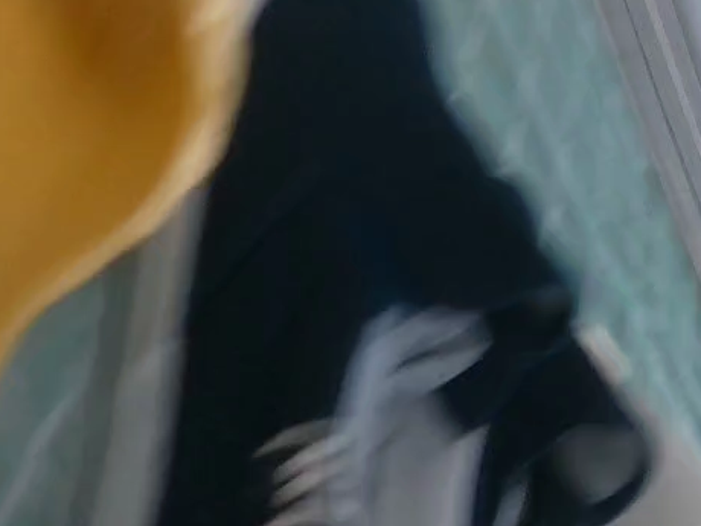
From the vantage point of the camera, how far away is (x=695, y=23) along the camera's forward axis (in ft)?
2.50

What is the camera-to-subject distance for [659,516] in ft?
1.43

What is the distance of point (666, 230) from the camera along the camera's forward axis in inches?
31.11

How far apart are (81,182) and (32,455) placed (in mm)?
52

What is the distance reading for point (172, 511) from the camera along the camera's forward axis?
270 mm

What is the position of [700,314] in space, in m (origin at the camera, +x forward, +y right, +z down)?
(0.804, 0.208, 0.030)

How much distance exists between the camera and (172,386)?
11.45 inches

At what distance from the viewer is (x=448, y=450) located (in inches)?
12.82

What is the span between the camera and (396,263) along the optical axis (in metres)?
0.31

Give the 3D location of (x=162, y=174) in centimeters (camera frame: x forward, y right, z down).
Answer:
(26.5, -3.4, -1.6)

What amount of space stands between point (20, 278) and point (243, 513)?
5.9cm

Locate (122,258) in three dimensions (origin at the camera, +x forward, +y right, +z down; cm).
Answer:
(31.0, -4.8, -0.1)

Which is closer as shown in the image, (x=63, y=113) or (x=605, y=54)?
(x=63, y=113)

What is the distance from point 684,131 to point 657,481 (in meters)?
0.37

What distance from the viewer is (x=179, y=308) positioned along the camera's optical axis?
0.30 m

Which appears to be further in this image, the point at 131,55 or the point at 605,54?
the point at 605,54

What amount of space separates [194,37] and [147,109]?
0.02 metres

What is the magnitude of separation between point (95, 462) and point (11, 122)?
7.0 centimetres

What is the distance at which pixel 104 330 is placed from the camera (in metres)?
0.30

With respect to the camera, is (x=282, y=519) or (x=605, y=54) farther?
(x=605, y=54)

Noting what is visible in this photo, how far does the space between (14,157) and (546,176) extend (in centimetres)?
38.0
